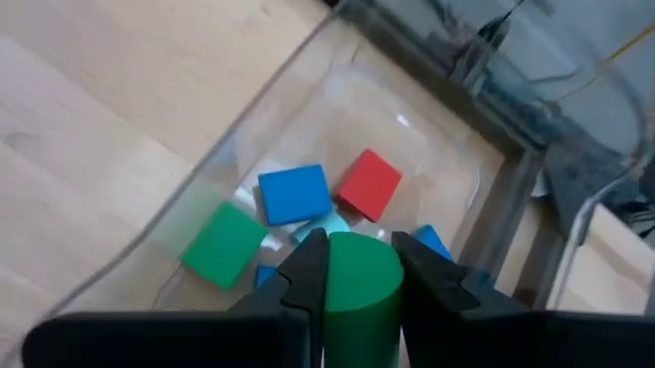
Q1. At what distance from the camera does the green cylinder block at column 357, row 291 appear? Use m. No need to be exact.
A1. The depth is 0.08m.

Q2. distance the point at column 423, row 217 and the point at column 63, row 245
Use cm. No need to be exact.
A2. About 22cm, straight-line.

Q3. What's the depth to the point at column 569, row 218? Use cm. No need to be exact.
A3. It's about 25cm away.

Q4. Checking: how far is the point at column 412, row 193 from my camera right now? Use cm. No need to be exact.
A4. Around 25cm.

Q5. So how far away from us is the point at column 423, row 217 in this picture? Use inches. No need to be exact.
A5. Roughly 10in.

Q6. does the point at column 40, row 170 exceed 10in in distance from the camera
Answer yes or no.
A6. No

